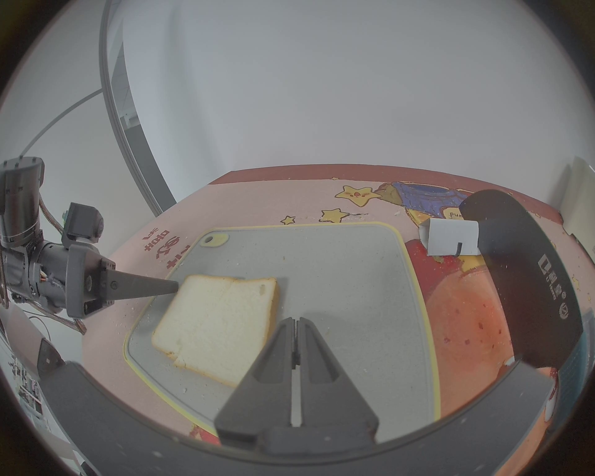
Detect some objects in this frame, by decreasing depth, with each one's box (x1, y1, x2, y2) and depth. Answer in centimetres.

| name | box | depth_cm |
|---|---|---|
| gray cutting board | [125, 223, 439, 442] | 11.8 |
| white bread slice | [152, 275, 279, 387] | 9.2 |

